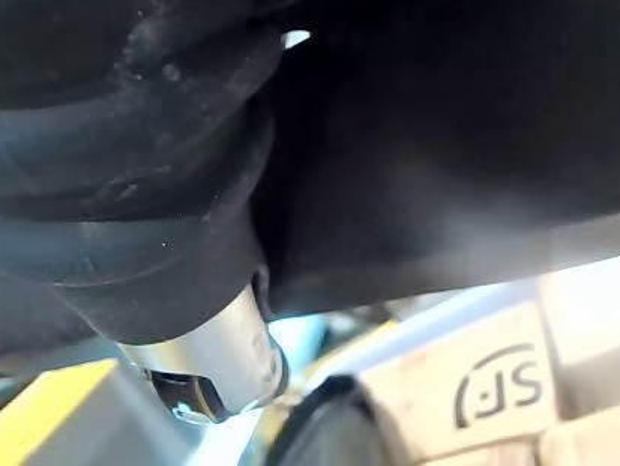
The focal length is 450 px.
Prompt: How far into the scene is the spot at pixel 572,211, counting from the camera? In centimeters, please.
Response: Around 8.9 centimeters

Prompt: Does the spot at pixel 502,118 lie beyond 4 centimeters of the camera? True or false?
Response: True

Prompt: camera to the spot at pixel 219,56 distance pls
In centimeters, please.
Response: Around 6.2 centimeters

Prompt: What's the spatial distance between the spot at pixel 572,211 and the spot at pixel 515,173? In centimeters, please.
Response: Around 1.2 centimeters

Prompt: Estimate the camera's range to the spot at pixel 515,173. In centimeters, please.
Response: Around 9.0 centimeters

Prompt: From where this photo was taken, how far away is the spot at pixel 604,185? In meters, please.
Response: Around 0.087 meters

